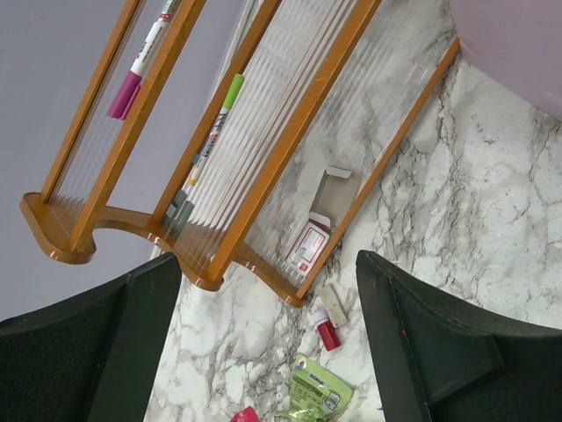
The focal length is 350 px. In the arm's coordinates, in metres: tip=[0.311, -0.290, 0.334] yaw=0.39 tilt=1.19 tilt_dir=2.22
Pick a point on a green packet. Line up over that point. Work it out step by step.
Green packet: pixel (320, 396)
Where the gripper would land: (420, 283)
Error right in the picture ≈ -0.136 m
Error up in the picture ≈ -0.139 m
Picture right, in the arm's axes = (cos(yaw), sin(yaw)) = (cos(0.39), sin(0.39)) = (0.925, 0.380)
Picture up, in the arm's axes = (-sin(yaw), cos(yaw)) = (-0.380, 0.925)
Move = error right × picture right + error up × picture up = -0.136 × (0.925, 0.380) + (-0.139) × (-0.380, 0.925) = (-0.073, -0.180) m
Target = tip + move = (0.311, -0.290) + (-0.073, -0.180) = (0.238, -0.470) m
Distance to move = √((-0.073)² + (-0.180)²) = 0.194 m
Already lined up (within 0.02 m)? 0.194 ≥ 0.02, so no
